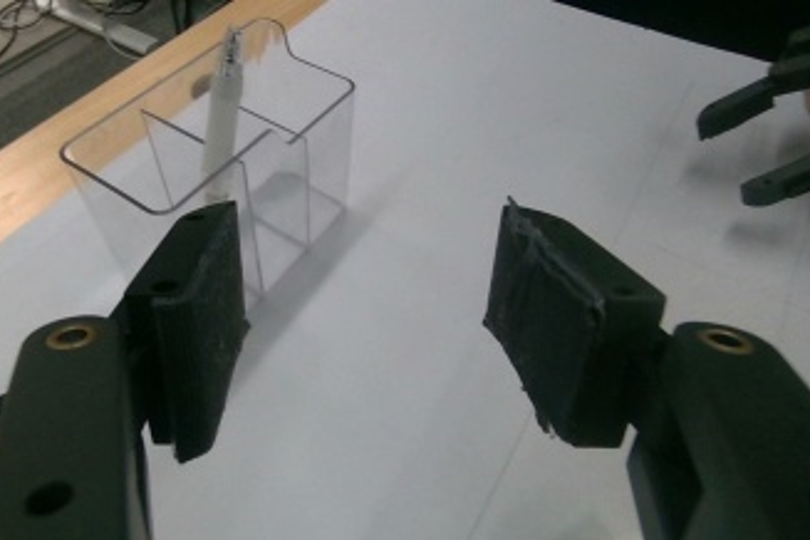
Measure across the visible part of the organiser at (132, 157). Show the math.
Actual size ≈ 13.0 cm
Opposite edges: (115, 251), (352, 98)
Size in the image = sqrt((352 - 115)^2 + (251 - 98)^2) = 282 px
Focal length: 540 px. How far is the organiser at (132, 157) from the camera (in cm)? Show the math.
Depth = focal length * actual size / size in the image = 540 * 13.0 / 282 = 24.9 cm
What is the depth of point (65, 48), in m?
1.56
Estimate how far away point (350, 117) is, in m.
0.27
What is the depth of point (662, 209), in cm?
33.3
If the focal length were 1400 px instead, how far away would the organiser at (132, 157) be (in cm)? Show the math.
Depth = focal length * actual size / size in the image = 1400 * 13.0 / 282 = 64.5 cm
